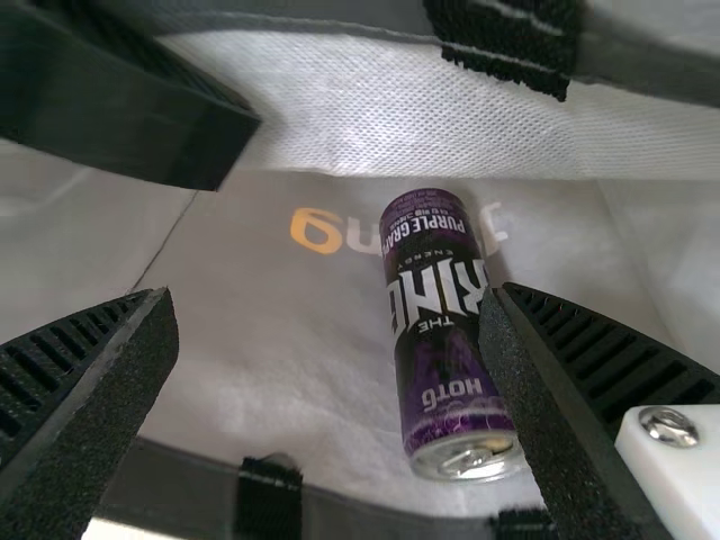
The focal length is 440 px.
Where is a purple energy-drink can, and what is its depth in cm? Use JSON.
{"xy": [441, 326], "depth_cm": 20.5}
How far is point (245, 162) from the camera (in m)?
0.12
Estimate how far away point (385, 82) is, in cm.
10.8
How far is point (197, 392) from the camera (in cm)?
18.1
